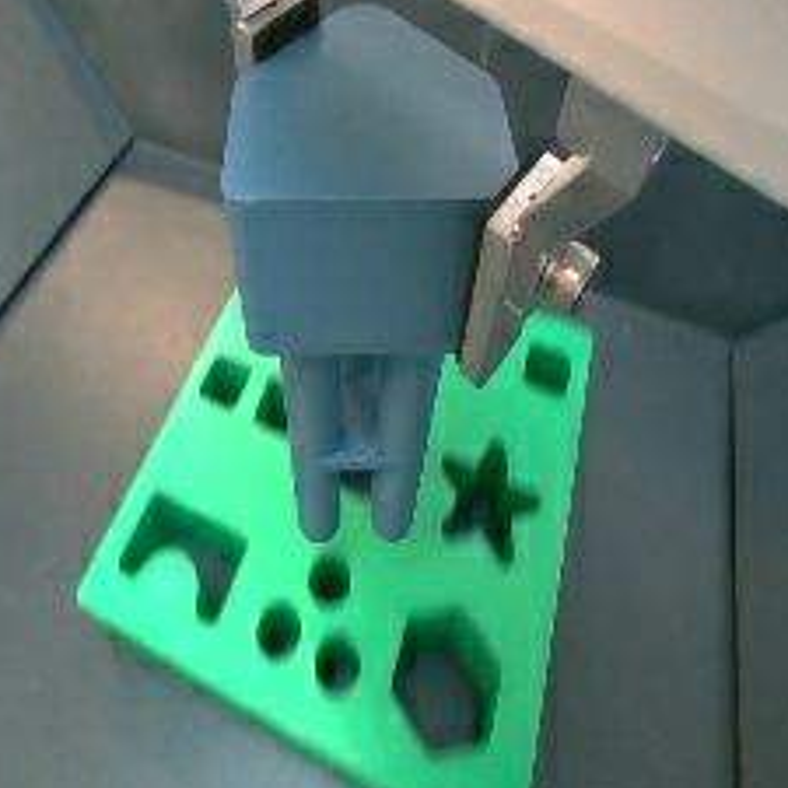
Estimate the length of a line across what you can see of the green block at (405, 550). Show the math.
True span ~ 23.2 cm
Opposite edges: (122, 510), (559, 573)
Span in pixels = sqrt((559 - 122)**2 + (573 - 510)**2) = 442 px
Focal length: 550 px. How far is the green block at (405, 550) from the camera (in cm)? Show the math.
Distance from the camera = focal length * true span / span in pixels = 550 * 23.2 / 442 = 28.9 cm
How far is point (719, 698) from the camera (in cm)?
29.3
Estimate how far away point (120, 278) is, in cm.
44.5
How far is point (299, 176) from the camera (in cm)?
12.4
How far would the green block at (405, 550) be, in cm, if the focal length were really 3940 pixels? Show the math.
Distance from the camera = focal length * true span / span in pixels = 3940 * 23.2 / 442 = 206.8 cm
